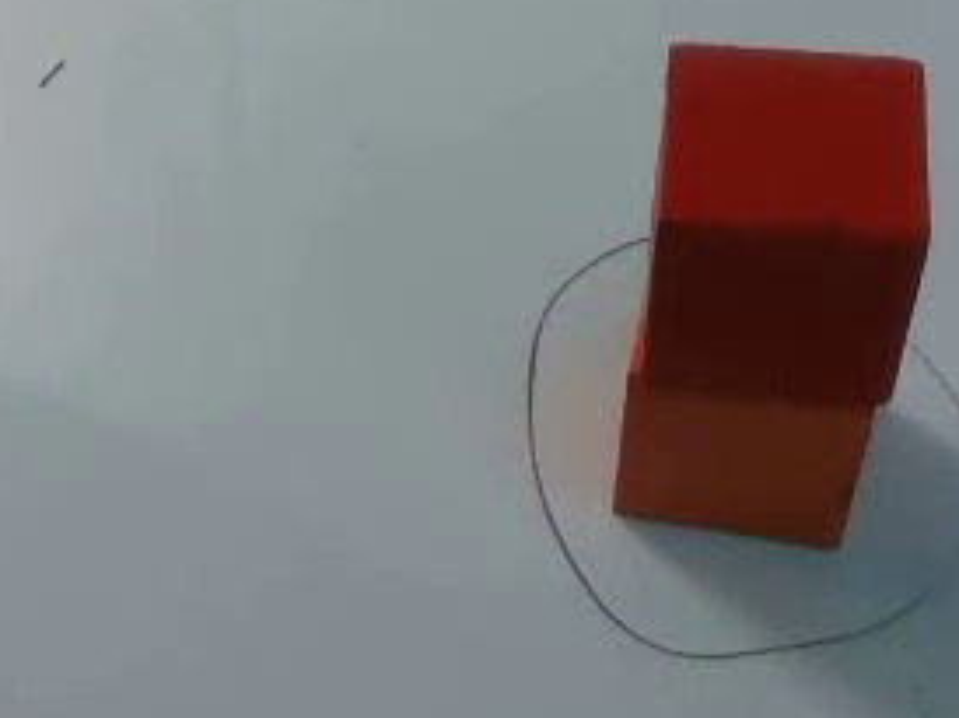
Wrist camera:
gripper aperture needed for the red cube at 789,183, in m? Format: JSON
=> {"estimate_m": 0.049}
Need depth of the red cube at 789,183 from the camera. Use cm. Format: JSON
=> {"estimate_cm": 39.7}
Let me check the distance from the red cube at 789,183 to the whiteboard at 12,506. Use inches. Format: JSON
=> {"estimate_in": 7.6}
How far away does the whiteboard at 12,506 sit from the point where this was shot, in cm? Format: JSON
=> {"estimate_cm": 48.5}
